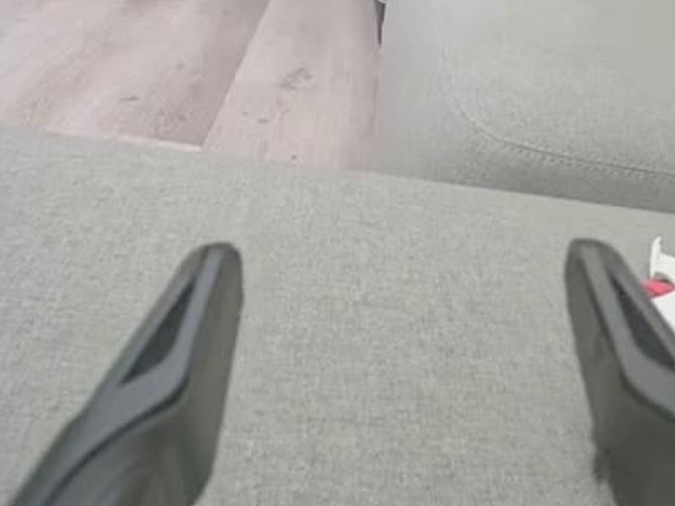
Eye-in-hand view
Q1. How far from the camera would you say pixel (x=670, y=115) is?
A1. From the lens, pixel (x=670, y=115) is about 63.3 cm away.

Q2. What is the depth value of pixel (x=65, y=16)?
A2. Pixel (x=65, y=16) lies at roughly 168.5 cm from the camera.

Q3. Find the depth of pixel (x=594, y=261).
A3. The picture puts pixel (x=594, y=261) at a depth of 9.8 cm.

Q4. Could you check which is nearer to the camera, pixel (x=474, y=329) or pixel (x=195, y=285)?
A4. In the comparison between pixel (x=474, y=329) and pixel (x=195, y=285), the closer to the camera is pixel (x=195, y=285).

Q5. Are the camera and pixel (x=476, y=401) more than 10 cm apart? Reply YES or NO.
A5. YES

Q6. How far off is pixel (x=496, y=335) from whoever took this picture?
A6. The camera sees pixel (x=496, y=335) at a depth of 29.2 cm.

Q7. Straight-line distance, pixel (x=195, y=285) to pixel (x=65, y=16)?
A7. Measured in 3D, the distance from pixel (x=195, y=285) to pixel (x=65, y=16) is 174.3 cm.

